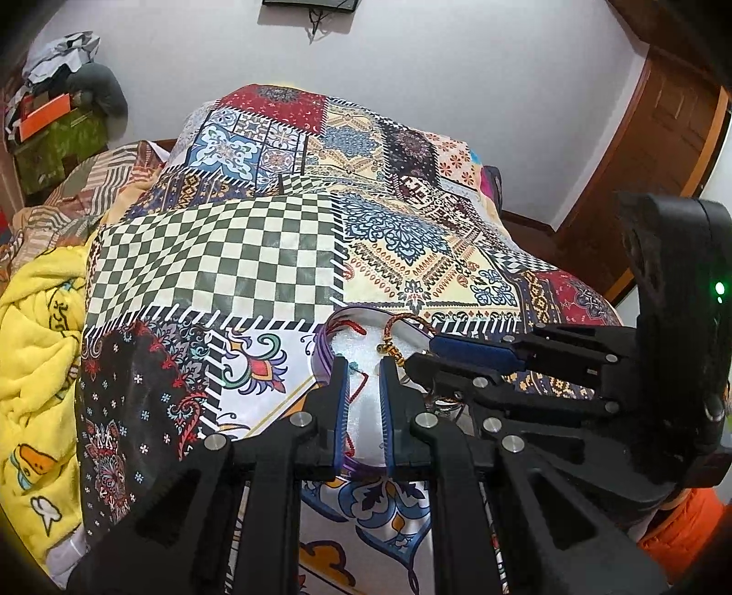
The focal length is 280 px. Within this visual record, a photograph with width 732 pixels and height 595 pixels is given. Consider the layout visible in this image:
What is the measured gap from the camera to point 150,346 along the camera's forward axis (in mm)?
141

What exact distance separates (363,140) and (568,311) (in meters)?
0.523

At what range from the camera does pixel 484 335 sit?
8.68 inches

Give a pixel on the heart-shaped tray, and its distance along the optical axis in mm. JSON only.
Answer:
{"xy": [320, 362], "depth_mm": 155}

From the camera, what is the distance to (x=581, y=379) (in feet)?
0.368

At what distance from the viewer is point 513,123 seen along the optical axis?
126.2 centimetres

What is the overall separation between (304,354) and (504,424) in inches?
5.06

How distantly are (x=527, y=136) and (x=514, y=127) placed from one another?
0.129 meters

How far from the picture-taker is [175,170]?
1.089 feet

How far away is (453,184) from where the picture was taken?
625mm

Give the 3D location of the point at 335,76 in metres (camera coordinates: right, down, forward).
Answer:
(-0.149, -1.017, 1.009)

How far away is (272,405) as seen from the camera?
0.147m

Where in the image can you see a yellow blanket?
(41, 348)

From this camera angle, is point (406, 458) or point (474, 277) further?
point (474, 277)

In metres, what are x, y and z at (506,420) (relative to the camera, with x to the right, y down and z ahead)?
(0.052, 0.046, 0.088)

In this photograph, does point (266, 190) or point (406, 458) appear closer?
point (406, 458)

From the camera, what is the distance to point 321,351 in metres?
0.155

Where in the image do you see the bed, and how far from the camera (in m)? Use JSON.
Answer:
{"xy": [220, 266], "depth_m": 0.183}

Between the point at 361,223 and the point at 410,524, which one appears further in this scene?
the point at 361,223

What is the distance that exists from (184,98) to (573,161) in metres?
2.450
